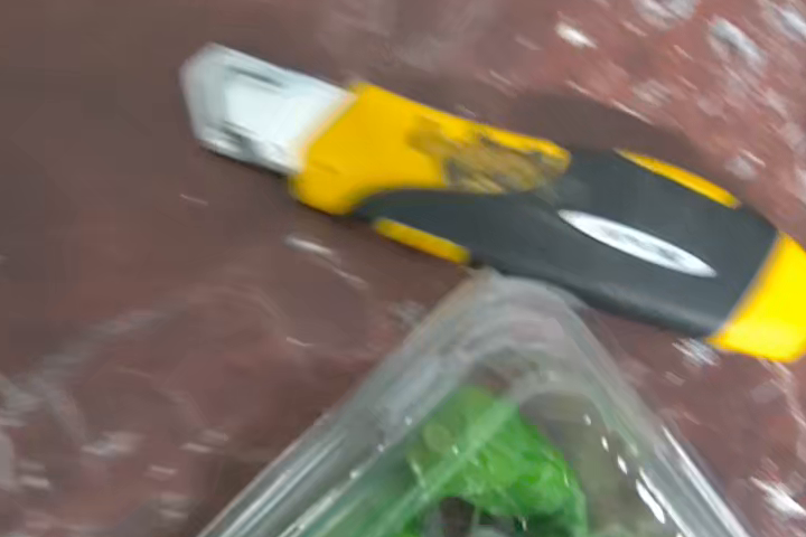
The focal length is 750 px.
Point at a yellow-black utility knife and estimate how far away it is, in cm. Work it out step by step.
Location: (605, 224)
Edge pixels: (484, 265), (526, 135)
Size in pixels = sqrt((526 - 484)**2 + (265 - 135)**2) = 137 px
True size ~ 2.9 cm
Depth = focal length * true size / size in pixels = 750 * 2.9 / 137 = 15.9 cm
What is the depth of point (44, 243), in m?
0.154
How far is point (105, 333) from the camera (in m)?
0.158
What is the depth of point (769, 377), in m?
0.213
